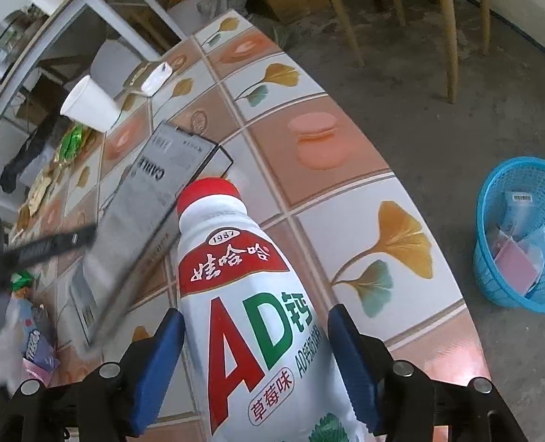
1. Who's farther from the camera here, the point at column 279, row 319 or the point at column 336, row 209?
That would be the point at column 336, row 209.
2. How distant is the point at column 434, row 254 from the point at column 215, row 392 (millimetres)?
The distance is about 138 millimetres.
3. Report the point-to-point distance between the point at column 336, row 209 and the point at column 207, row 127. Answer in millimetres.
They're about 157 millimetres apart.
4. Does the point at column 390, row 82 appear deeper in the image than the point at column 434, row 254? Reply YES or NO.
YES
5. Distance of the point at column 207, row 127 from the lens (millimetres)?
Maybe 263 millimetres.
